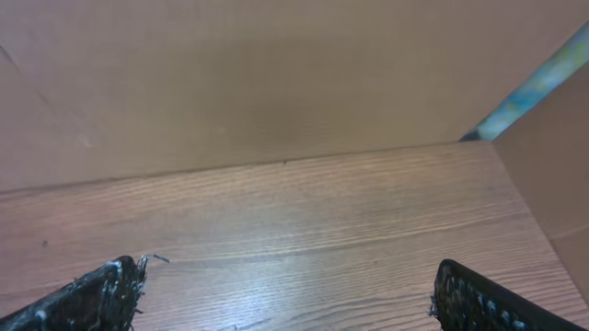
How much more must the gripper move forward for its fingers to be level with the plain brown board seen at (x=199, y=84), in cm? 30.3 cm.
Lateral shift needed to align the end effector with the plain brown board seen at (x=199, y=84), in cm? Left: 11.6 cm.
